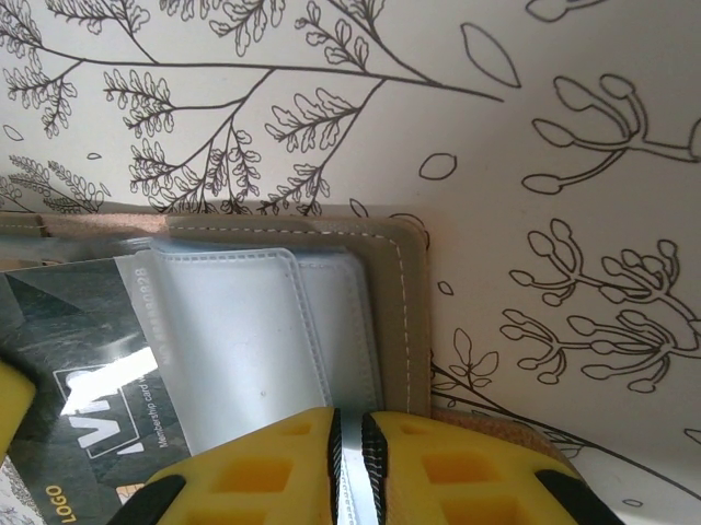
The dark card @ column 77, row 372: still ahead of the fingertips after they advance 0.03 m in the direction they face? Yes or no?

no

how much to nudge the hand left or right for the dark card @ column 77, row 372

Taken left-right from the claw, the dark card @ column 77, row 372 is located 7.3 cm left.

